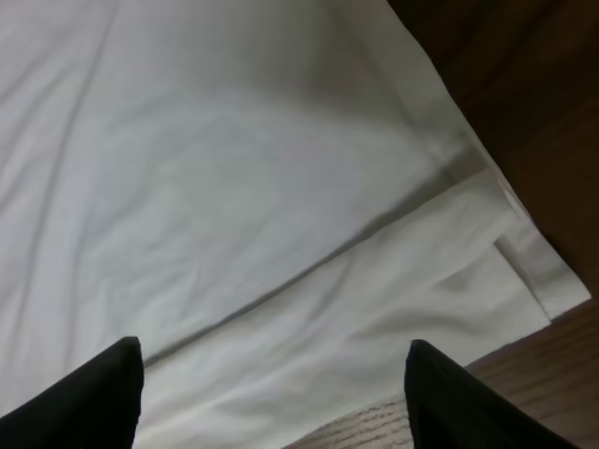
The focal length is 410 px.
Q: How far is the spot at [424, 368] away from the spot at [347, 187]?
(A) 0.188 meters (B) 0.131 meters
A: B
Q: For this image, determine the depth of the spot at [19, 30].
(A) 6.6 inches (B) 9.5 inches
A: B
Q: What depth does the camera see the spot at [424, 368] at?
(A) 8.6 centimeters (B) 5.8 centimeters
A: A
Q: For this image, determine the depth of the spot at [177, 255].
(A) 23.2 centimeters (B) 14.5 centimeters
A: A
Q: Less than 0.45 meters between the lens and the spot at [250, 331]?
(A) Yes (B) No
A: A
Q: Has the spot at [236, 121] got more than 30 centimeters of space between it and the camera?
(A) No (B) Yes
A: A
